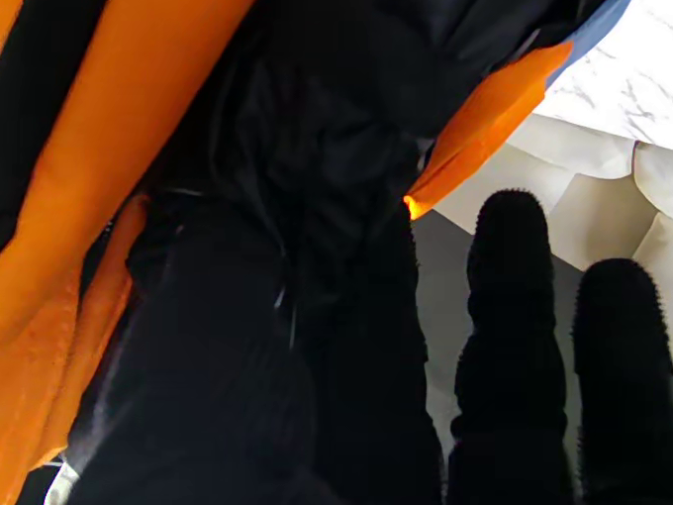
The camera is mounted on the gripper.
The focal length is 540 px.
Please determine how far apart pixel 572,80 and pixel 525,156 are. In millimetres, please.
370 mm

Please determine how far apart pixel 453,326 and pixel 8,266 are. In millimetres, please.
646 mm

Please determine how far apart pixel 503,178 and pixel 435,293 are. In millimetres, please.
195 mm

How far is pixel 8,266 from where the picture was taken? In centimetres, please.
9 cm

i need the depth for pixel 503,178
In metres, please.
0.76 m

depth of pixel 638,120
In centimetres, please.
39 cm

